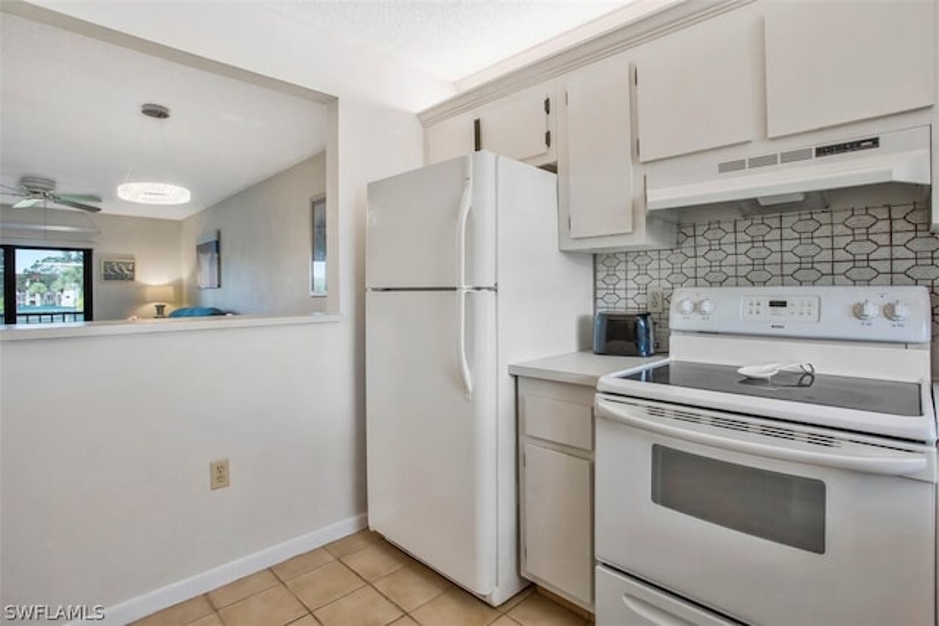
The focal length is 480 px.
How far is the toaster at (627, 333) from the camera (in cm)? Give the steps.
Edge pixels: (593, 332), (654, 332)
Physical size ~ 23.9 cm
Apparent size = 654 - 593 = 61 px
Depth = focal length * physical size / apparent size = 480 * 23.9 / 61 = 188.1 cm
